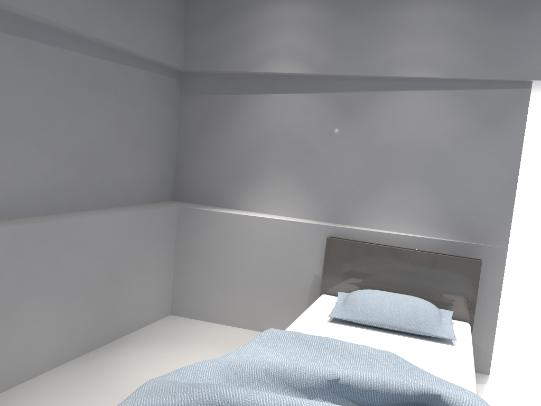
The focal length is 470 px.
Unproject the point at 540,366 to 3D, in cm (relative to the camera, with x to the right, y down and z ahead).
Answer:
(200, 121, 348)

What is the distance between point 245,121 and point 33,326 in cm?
211

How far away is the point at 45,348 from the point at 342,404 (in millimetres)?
1843

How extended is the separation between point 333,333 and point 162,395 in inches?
49.2

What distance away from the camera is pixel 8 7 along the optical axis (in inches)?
92.6

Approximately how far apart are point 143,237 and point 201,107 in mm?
1220

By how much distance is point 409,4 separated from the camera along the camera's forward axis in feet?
10.5

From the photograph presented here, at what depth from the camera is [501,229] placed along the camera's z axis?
3.16 m

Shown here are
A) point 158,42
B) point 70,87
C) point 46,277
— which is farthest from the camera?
point 158,42

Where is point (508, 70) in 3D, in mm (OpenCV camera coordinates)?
(1546, -863, 3043)

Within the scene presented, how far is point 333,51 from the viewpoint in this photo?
3.41 m

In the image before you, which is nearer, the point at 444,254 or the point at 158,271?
the point at 444,254

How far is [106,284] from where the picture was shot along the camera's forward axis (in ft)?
10.2

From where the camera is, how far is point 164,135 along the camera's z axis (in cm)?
384

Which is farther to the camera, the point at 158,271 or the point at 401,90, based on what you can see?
the point at 158,271

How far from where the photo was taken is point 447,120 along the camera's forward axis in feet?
10.6

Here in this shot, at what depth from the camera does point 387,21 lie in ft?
10.7

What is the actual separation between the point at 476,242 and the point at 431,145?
2.42ft

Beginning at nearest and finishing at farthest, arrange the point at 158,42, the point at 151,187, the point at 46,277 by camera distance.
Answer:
1. the point at 46,277
2. the point at 158,42
3. the point at 151,187

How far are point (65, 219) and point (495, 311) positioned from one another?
2.85 metres

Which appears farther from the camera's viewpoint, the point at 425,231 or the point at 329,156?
the point at 329,156

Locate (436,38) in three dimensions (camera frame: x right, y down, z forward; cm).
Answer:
(113, -111, 317)

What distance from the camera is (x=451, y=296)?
10.1ft
